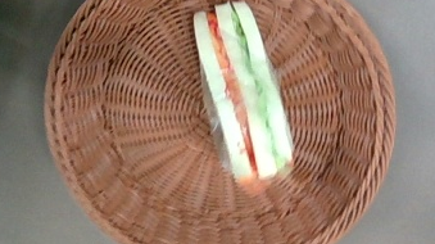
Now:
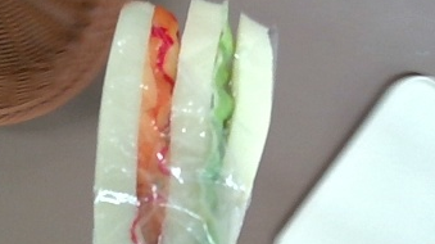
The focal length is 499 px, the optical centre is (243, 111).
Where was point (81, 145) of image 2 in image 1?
out of view
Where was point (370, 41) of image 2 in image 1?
out of view
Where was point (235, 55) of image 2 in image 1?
moved
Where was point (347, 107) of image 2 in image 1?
out of view
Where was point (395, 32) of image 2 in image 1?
out of view
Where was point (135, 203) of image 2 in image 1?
out of view
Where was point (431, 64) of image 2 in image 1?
out of view
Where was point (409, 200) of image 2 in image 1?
out of view
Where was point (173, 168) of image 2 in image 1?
out of view
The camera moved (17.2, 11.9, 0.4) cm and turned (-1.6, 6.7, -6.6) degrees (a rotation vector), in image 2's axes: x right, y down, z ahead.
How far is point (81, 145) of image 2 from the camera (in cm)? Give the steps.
Match in image 1: out of view, so can't triangulate
Estimated depth ≈ 52.0 cm
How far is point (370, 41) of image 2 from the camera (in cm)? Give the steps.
Match in image 1: out of view, so can't triangulate
Estimated depth ≈ 48.8 cm
